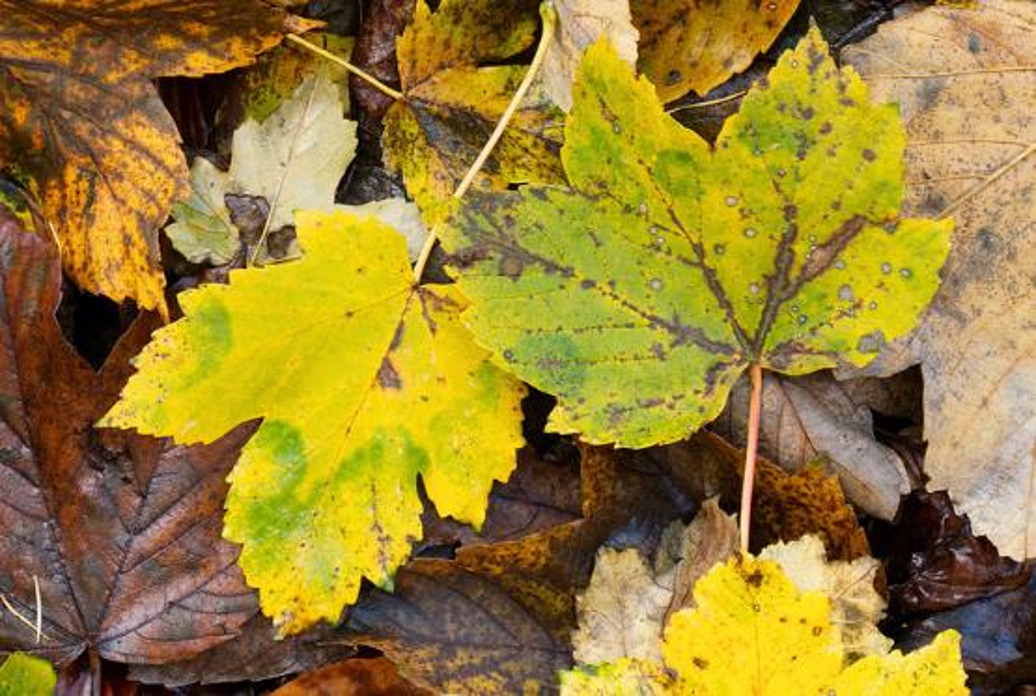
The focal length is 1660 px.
### what depth is the point at (1031, 208) at
Round it. Tell me briefly.
Close to 46cm.

### please estimate depth for the brown decaying leaf seen at (824, 435)
Round it. Tell me briefly.
Estimated at 46cm.

### Estimate the camera's range to the decomposing leaf seen at (697, 250). Round it. Tell me briefly.
The depth is 44cm.

